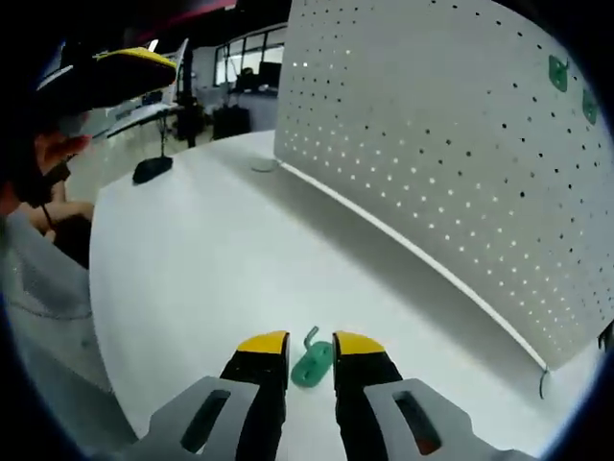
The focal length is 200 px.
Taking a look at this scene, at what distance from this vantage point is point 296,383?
0.129 metres

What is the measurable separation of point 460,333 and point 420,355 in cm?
6.9

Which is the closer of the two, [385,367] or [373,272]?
[385,367]

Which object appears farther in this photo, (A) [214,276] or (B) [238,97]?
(B) [238,97]

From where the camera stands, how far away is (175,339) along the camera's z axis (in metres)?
0.134

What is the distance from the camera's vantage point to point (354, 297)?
197 millimetres

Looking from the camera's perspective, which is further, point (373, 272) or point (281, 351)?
point (373, 272)

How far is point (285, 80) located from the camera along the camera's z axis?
27.3 cm

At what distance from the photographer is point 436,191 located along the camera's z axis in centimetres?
20.0

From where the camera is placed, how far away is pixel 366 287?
0.208m

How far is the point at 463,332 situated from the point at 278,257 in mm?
240

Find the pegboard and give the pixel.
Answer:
(461, 144)

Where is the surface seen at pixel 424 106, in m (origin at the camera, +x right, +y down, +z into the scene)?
(0.124, -0.144, 0.161)

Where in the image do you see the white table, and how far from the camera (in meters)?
[192, 278], 0.184 meters

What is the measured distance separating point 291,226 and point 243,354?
19.9 centimetres

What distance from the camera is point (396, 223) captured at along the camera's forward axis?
0.260m

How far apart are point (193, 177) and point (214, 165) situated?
0.185 ft

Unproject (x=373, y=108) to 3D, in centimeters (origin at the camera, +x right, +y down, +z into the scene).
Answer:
(7.8, -16.1, 20.5)

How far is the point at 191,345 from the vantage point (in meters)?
0.135
